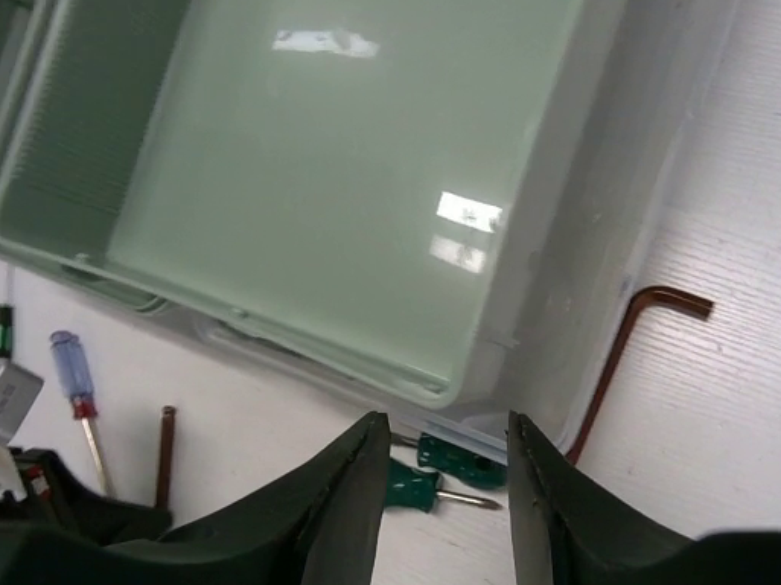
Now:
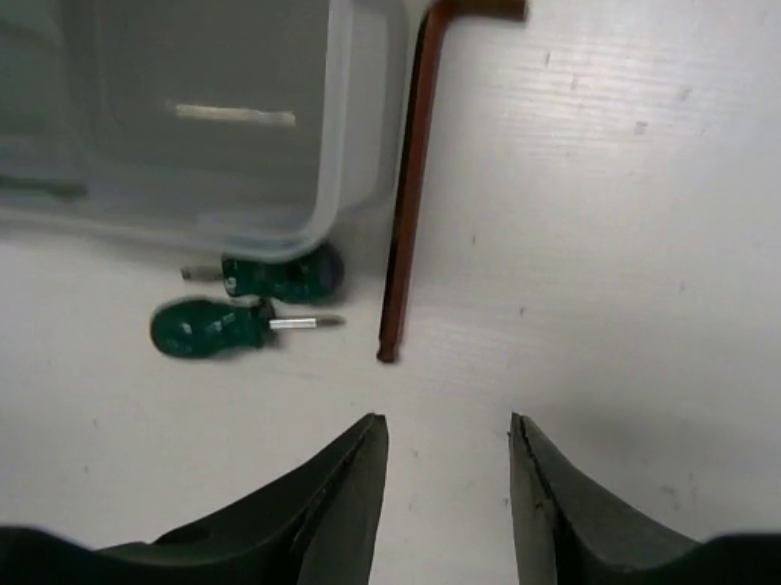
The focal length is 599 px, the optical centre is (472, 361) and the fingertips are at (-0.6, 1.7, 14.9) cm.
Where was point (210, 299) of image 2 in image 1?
[398, 461]
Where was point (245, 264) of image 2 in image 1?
[442, 443]
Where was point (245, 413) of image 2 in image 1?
[389, 563]
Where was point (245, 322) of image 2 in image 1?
[426, 489]
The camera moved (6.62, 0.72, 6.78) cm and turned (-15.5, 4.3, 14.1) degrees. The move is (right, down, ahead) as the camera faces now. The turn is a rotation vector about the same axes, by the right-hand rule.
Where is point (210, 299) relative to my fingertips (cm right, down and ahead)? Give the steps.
Same point in image 1: (398, 461)
Lens distortion: small
Corrected for the turn = (398, 461) rotated by (15.5, -4.3, -14.1) degrees = (360, 320)
Parallax in x = 360 - 210 = 150 px
Pixels from centre = 360 - 472 = -112 px
Depth = (focal length · move right - pixels from centre · move ahead) / parallax = (599 · 6.62 - (-112) · 6.78) / 150 = (3965.38 - (-759.36)) / 150 = 4724.74 / 150 = 31.5 cm
Right of the camera = (x - centre x) · depth / focal length = (210 - 472) · 31.5 / 599 = -13.8 cm
Down from the camera = (y - centre y) · depth / focal length = (299 - 361) · 31.5 / 599 = -3.3 cm
Offset = (right, down, depth) - fingertips = (-13.8, -3.3, 31.5) - (-0.6, 1.7, 14.9) = (-13.2, -5.0, 16.6) cm
Between the fingers? no
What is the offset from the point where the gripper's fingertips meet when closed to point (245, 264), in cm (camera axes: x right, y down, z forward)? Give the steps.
Same point in image 1: (442, 443)
Lens distortion: small
Corrected for the turn = (442, 443) rotated by (15.5, -4.3, -14.1) degrees = (398, 292)
Parallax in x = 398 - 245 = 153 px
Pixels from centre = 398 - 472 = -74 px
Depth = (focal length · move right - pixels from centre · move ahead) / parallax = (599 · 6.62 - (-74) · 6.78) / 153 = (3965.38 - (-501.72)) / 153 = 4467.1 / 153 = 29.2 cm
Right of the camera = (x - centre x) · depth / focal length = (245 - 472) · 29.2 / 599 = -11.1 cm
Down from the camera = (y - centre y) · depth / focal length = (264 - 361) · 29.2 / 599 = -4.7 cm
Offset = (right, down, depth) - fingertips = (-11.1, -4.7, 29.2) - (-0.6, 1.7, 14.9) = (-10.5, -6.4, 14.3) cm
Between the fingers? no
